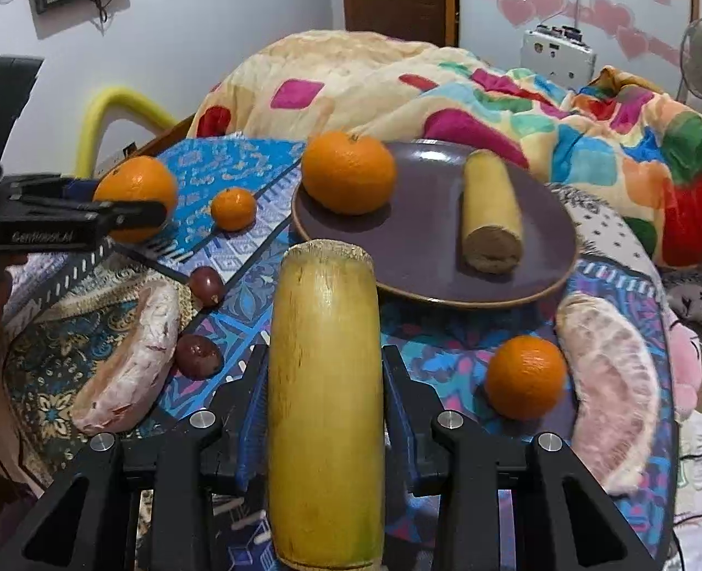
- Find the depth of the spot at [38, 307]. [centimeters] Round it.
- That's 18 centimeters.
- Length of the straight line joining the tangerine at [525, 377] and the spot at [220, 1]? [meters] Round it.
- roughly 1.90 meters
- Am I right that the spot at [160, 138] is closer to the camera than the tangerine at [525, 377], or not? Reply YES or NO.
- NO
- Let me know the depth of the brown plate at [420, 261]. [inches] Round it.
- Looks like 8 inches.
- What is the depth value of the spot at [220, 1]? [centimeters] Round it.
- That's 115 centimeters.
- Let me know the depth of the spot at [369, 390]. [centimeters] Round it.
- The camera is 9 centimeters from the spot at [369, 390].
